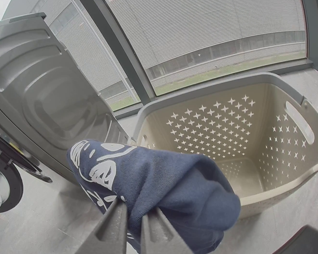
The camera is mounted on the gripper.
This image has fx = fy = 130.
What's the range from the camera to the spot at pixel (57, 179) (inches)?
The camera is 13.2 inches from the spot at pixel (57, 179).
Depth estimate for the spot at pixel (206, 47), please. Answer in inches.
The depth is 28.8 inches.
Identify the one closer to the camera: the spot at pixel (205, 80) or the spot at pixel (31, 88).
The spot at pixel (31, 88) is closest.
